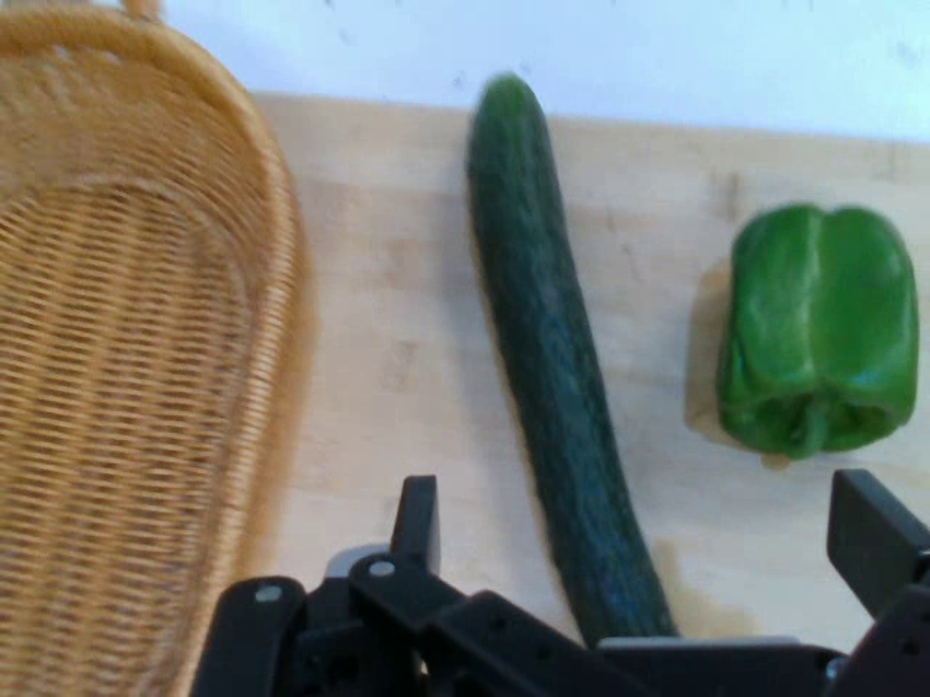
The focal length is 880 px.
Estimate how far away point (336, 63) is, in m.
0.44
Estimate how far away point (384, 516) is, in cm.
35.6
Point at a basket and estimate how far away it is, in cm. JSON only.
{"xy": [131, 363], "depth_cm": 39.0}
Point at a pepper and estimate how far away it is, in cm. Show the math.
Pixel: (813, 339)
Endpoints: (813, 454), (826, 211)
Apparent size = √((826 - 813)² + (454 - 211)²) = 243 px
Actual size ≈ 8.6 cm
Distance = focal length · actual size / apparent size = 880 · 8.6 / 243 = 31.1 cm
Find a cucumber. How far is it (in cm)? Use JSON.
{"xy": [557, 363], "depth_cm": 33.2}
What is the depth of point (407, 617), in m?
0.12
